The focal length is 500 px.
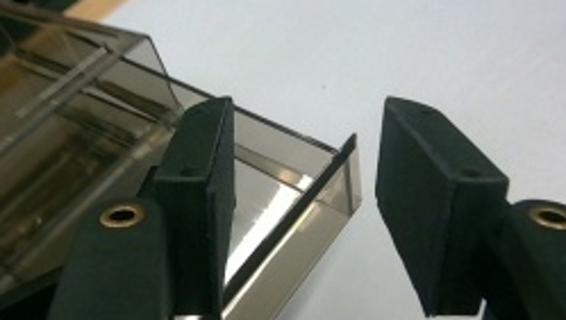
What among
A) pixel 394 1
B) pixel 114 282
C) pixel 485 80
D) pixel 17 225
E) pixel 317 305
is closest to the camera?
pixel 114 282

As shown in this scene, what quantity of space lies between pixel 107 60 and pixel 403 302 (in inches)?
5.59

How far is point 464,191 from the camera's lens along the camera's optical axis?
8.2 centimetres

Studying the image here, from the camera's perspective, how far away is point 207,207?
0.08 metres

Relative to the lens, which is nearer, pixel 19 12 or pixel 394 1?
pixel 19 12

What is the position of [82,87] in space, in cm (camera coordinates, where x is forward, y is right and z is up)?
(15.8, -6.5, 2.4)

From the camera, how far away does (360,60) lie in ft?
0.99

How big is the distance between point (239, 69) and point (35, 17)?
0.465 ft

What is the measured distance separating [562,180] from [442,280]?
15.9 centimetres

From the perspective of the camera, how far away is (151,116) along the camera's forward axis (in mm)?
182

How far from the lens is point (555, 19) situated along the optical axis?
0.29 m

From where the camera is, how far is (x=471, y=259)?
0.09 m

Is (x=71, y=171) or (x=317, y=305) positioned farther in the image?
(x=317, y=305)

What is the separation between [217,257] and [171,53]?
0.30 m

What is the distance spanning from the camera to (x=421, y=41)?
30.1 cm

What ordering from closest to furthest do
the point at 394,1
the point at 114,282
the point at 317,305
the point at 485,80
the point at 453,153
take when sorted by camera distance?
the point at 114,282 → the point at 453,153 → the point at 317,305 → the point at 485,80 → the point at 394,1

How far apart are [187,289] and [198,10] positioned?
0.34 meters

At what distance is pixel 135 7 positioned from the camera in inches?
16.54

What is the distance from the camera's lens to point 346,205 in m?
0.14

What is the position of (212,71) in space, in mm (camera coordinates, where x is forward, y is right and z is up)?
(330, -47, 59)

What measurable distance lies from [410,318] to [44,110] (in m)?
0.15

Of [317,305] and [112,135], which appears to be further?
[317,305]

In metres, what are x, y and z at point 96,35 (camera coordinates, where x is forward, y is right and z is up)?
(0.177, -0.068, 0.045)
